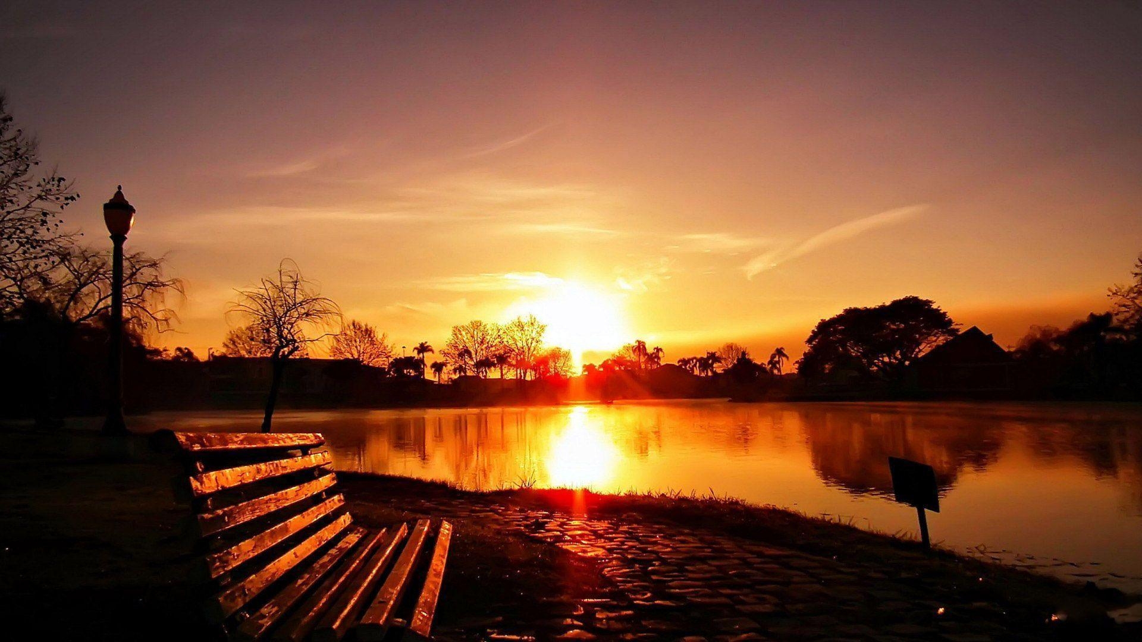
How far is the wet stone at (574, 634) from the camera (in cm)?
518.0
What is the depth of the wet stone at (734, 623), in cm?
545.7
